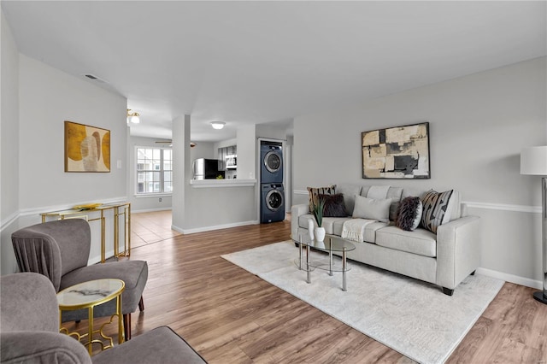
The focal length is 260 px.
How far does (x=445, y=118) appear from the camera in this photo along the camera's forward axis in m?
3.33

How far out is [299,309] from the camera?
7.55 ft

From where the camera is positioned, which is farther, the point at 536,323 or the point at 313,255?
the point at 313,255

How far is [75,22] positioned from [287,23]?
168 cm

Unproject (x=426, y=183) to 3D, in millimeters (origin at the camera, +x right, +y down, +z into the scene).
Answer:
(2063, 17, 3500)

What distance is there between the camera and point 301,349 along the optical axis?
177 cm

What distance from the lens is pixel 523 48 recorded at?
8.20 feet

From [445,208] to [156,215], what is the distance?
716cm

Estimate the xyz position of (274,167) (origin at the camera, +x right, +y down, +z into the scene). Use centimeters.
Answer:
(3, -36, 654)

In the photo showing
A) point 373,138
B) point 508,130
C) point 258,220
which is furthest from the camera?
point 258,220

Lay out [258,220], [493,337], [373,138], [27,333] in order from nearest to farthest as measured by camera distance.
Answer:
[27,333]
[493,337]
[373,138]
[258,220]

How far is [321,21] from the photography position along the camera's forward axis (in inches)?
81.1

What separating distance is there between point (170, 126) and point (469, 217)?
612 centimetres

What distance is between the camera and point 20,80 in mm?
2611

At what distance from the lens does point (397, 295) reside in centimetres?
253

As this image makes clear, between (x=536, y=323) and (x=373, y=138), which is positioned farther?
(x=373, y=138)

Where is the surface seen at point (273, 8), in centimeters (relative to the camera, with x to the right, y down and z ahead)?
(0, -127, 189)

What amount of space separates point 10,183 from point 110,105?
6.28ft

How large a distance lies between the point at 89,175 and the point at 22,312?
311 centimetres

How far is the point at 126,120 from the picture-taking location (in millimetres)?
4125

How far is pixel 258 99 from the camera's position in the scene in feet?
13.7

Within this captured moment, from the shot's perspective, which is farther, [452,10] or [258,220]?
[258,220]

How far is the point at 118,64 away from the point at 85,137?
1.19 m
